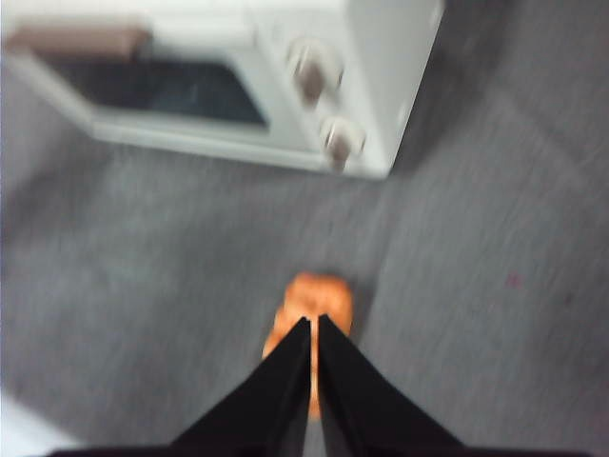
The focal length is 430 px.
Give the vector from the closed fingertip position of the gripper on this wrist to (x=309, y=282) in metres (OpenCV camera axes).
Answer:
(-0.003, 0.015, 0.222)

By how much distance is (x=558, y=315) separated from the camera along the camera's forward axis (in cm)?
31.2

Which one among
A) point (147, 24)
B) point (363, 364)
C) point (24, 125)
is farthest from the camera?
point (24, 125)

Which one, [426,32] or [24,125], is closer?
[426,32]

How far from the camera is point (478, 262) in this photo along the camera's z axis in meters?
0.344

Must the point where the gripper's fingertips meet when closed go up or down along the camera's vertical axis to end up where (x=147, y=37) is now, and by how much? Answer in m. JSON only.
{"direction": "up", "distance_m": 0.160}

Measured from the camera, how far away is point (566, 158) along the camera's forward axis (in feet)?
1.188

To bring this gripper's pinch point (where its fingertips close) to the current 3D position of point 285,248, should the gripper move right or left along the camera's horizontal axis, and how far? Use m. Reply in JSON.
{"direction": "left", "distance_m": 0.025}

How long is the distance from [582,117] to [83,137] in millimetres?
553

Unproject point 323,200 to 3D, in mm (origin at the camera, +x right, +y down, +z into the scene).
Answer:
(11, -26, 410)

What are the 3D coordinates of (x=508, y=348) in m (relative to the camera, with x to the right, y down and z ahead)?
(0.142, 0.088, 0.311)

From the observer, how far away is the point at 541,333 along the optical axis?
31.0 cm

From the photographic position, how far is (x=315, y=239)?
392 mm

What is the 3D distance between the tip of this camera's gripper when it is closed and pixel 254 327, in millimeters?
259

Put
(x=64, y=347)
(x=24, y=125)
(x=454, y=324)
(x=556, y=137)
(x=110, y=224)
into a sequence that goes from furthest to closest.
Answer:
1. (x=24, y=125)
2. (x=110, y=224)
3. (x=64, y=347)
4. (x=556, y=137)
5. (x=454, y=324)

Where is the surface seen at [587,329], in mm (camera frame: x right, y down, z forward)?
(194, 72, 303)

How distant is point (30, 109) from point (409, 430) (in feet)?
2.305

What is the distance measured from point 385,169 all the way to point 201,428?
0.313 meters

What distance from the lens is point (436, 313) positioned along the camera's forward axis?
336 mm

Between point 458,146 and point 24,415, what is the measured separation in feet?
1.534

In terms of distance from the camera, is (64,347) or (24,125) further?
(24,125)

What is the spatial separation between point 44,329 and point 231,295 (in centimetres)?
20.0

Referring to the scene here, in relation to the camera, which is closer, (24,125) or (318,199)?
(318,199)

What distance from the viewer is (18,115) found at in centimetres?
60.6

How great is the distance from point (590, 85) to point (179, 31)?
1.156 feet

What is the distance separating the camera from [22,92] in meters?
0.630

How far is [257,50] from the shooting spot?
0.923 ft
